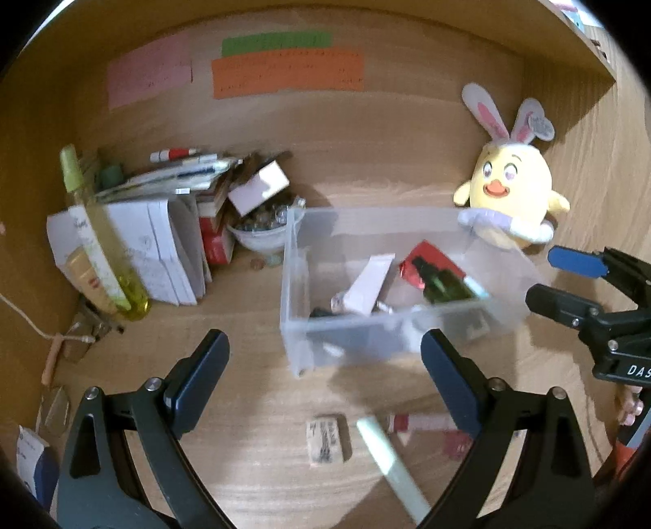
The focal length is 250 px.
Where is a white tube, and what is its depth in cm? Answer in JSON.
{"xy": [368, 285], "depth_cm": 26.6}
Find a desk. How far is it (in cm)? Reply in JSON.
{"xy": [252, 468], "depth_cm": 13.6}
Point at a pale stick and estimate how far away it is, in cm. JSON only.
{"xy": [391, 464], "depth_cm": 12.9}
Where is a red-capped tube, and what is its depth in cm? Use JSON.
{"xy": [423, 423], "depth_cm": 15.3}
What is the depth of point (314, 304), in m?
0.271
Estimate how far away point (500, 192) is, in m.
0.292
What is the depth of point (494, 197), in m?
0.301
